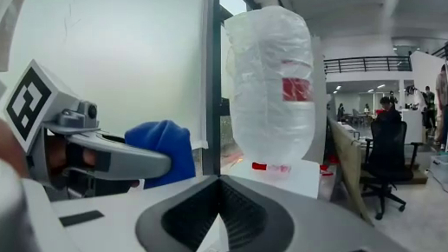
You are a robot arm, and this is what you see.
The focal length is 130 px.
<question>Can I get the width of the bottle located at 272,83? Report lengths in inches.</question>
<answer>Approximately 8 in</answer>
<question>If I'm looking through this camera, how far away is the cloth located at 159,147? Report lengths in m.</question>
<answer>Approximately 0.13 m</answer>
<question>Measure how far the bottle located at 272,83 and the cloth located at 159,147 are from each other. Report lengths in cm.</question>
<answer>Approximately 26 cm</answer>
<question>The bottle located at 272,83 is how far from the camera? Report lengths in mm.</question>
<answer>Approximately 287 mm</answer>
